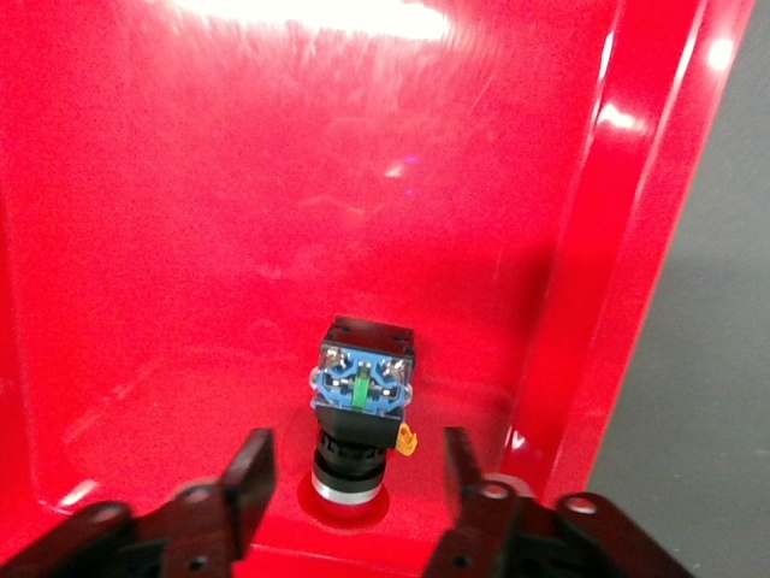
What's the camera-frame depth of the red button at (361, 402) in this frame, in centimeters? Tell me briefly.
About 15.8 centimeters from the camera.
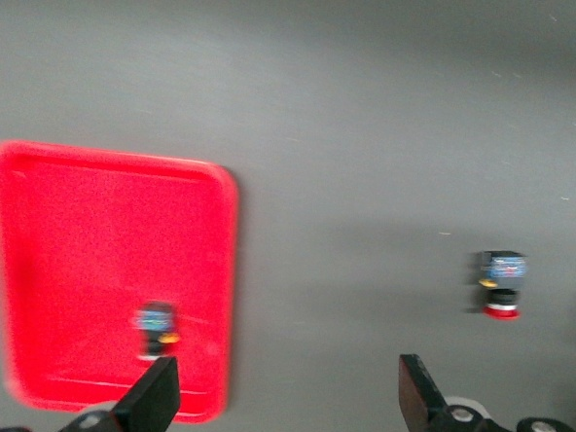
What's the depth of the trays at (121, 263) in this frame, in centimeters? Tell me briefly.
About 45.7 centimeters from the camera.
